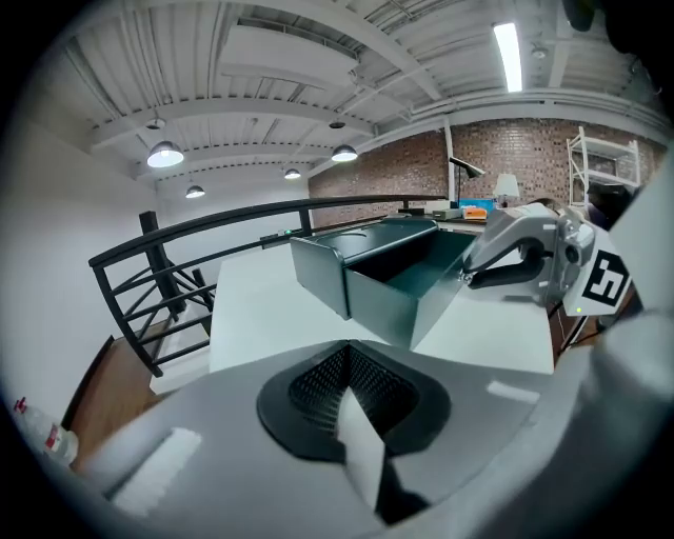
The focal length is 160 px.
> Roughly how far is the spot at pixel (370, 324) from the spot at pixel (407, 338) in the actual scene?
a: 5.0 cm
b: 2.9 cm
a
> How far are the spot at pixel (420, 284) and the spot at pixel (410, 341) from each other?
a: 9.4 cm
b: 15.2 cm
b
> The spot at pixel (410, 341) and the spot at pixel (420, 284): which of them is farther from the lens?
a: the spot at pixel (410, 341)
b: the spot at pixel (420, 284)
b
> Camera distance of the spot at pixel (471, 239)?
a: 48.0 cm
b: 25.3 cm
b
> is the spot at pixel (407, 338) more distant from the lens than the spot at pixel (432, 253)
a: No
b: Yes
a
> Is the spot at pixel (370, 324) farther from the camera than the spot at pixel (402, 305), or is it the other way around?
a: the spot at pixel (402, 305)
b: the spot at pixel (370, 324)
b
